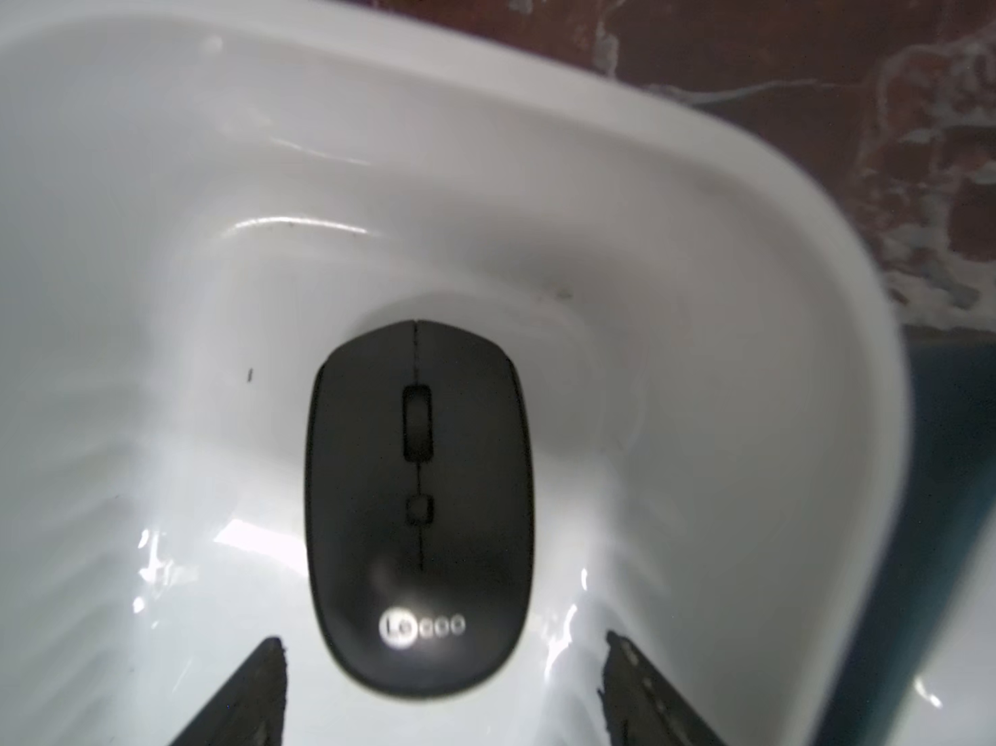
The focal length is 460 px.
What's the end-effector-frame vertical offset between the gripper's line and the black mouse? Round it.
Up: 2 centimetres.

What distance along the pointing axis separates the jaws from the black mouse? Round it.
2 centimetres.

